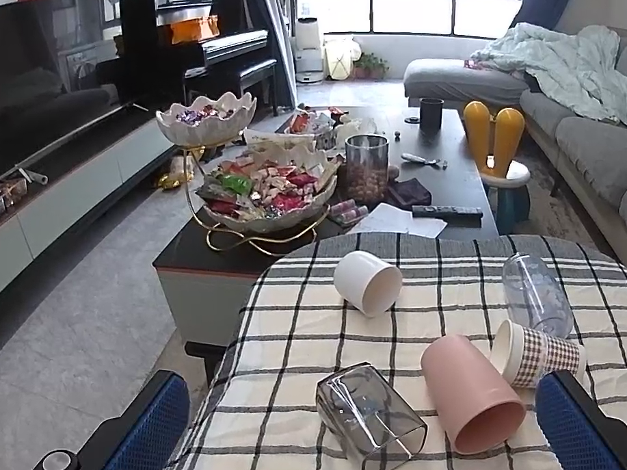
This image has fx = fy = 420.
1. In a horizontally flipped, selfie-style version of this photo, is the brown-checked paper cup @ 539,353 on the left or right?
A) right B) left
B
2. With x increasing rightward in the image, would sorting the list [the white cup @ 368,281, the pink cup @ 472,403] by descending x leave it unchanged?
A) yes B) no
B
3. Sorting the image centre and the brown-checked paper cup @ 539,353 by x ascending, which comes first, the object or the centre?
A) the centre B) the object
A
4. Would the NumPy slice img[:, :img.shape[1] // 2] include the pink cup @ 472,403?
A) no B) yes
A
